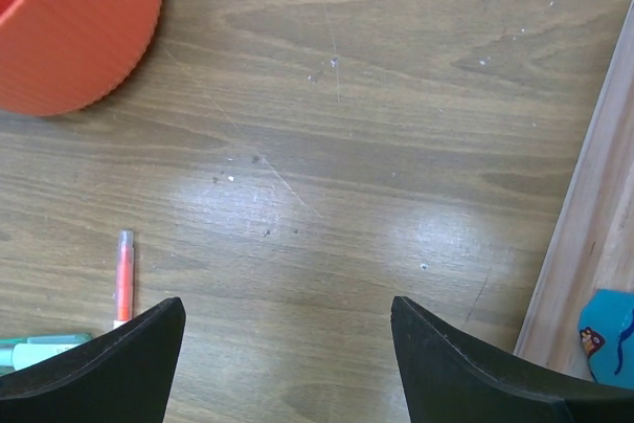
Operator: left/right distance from the fingertips to the round orange organiser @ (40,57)
Robot: left by 4.0 inches
Operator: Whether the orange highlighter is to the gripper's right. (Y/N)
Robot: N
Operator: depth of the orange highlighter
Robot: 9.7 inches
